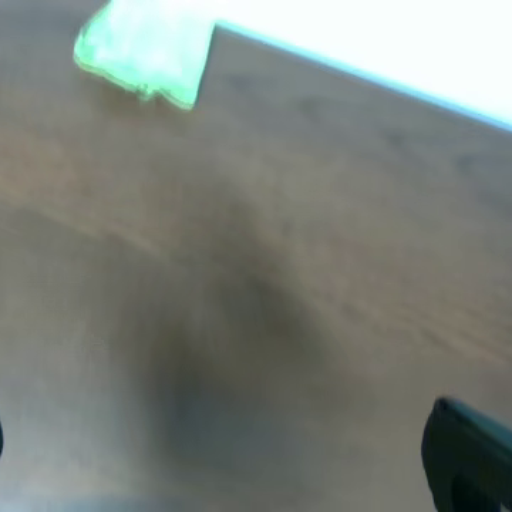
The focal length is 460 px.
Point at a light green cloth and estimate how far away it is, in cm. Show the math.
Pixel: (142, 43)
Endpoints: (83, 29), (204, 60)
Apparent span = sqrt((204 - 83)^2 + (60 - 29)^2) = 125 px
Physical span ≈ 13.4 cm
Depth = focal length * physical span / apparent span = 460 * 13.4 / 125 = 49.3 cm
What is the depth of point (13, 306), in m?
0.36
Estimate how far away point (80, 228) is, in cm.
40.4
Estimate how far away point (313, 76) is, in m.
0.58
